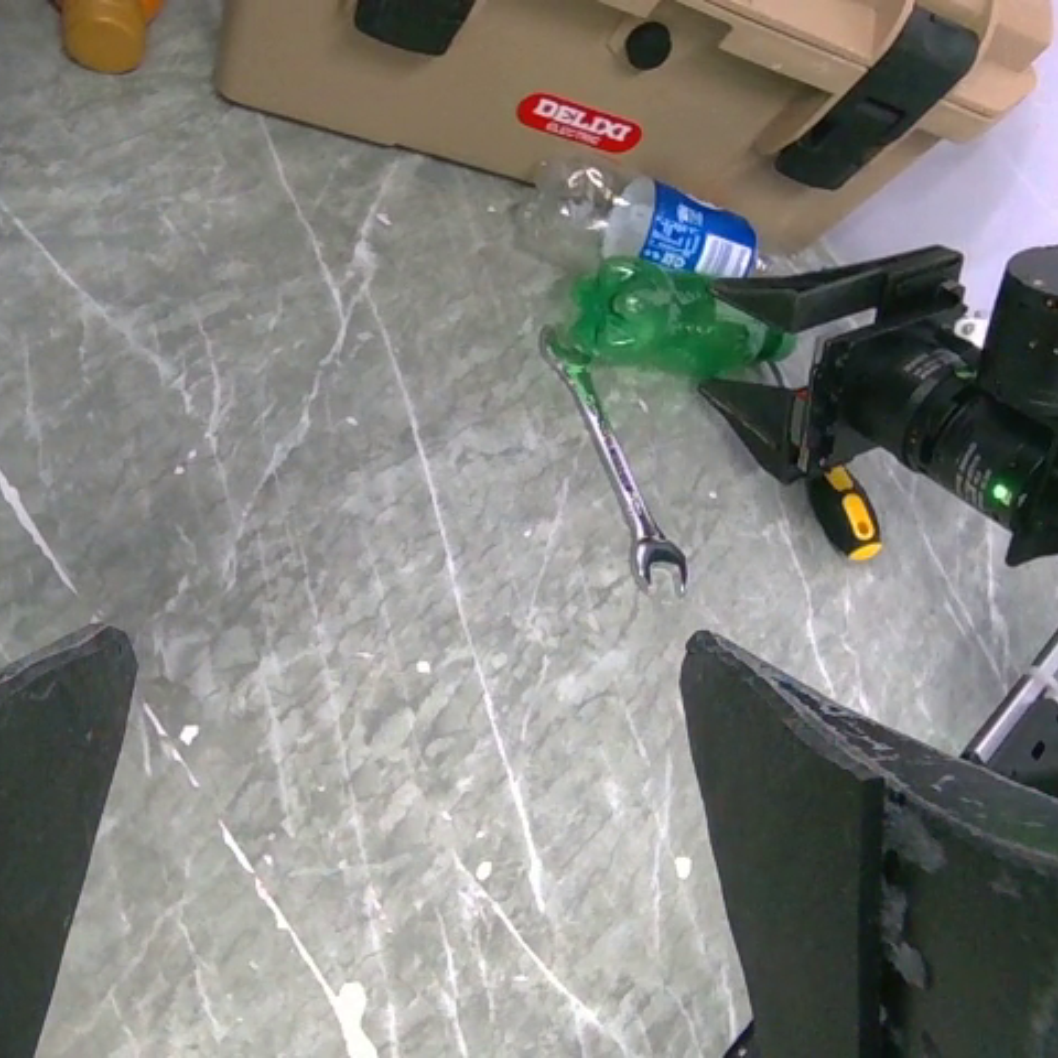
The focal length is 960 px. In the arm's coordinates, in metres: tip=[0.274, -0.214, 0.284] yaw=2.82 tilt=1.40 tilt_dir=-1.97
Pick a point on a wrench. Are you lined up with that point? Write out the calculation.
Wrench: pixel (655, 552)
Going straight down, the gripper lands at: (156, 880)
Gap right in the picture ≈ 0.240 m
Gap up in the picture ≈ 0.187 m
Picture right, in the arm's axes = (cos(yaw), sin(yaw)) = (cos(2.82), sin(2.82)) = (-0.949, 0.316)
Picture up, in the arm's axes = (-sin(yaw), cos(yaw)) = (-0.316, -0.949)
Move = gap right × picture right + gap up × picture up = 0.240 × (-0.949, 0.316) + 0.187 × (-0.316, -0.949) = (-0.287, -0.102) m
New position = tip + move = (0.274, -0.214) + (-0.287, -0.102) = (-0.013, -0.316) m
Distance to move = √((-0.287)² + (-0.102)²) = 0.305 m
Lined up (within 0.02 m)? 0.305 ≥ 0.02, so no
